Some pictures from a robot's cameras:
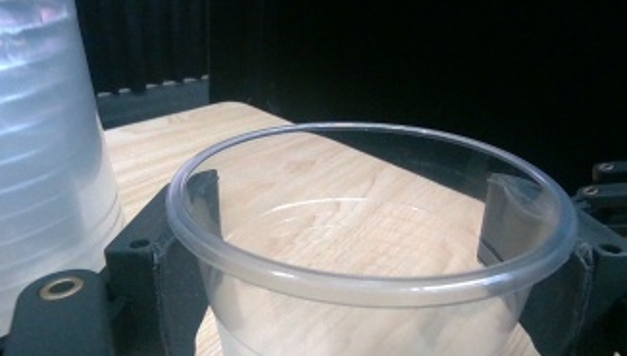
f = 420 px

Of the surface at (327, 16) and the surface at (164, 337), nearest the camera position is the surface at (164, 337).
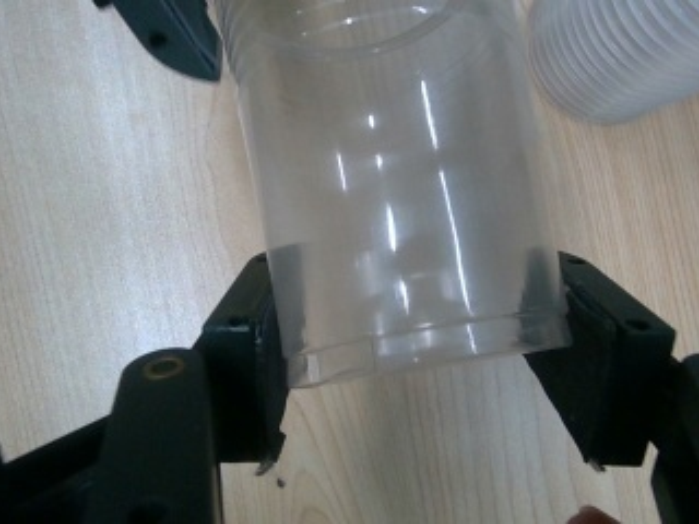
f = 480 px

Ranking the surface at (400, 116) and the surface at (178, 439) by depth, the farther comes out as the surface at (400, 116).
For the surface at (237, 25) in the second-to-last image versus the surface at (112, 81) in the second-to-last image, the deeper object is the surface at (112, 81) in the second-to-last image.
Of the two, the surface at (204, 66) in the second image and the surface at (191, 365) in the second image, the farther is the surface at (204, 66) in the second image.
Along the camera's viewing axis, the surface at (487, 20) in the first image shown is 33 inches out.
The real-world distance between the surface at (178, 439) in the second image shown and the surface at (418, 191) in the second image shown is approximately 2 inches.
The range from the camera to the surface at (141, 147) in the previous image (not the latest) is 17 inches.
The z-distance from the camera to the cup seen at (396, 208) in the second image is 3 inches.
